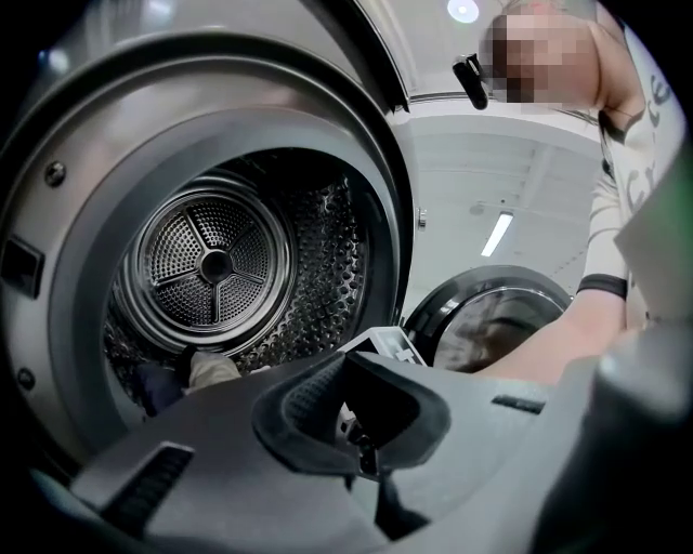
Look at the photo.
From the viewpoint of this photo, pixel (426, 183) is 211.2 centimeters away.
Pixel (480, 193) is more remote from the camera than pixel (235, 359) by 135.2 centimeters.
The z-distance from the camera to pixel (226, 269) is 45.6 centimeters.
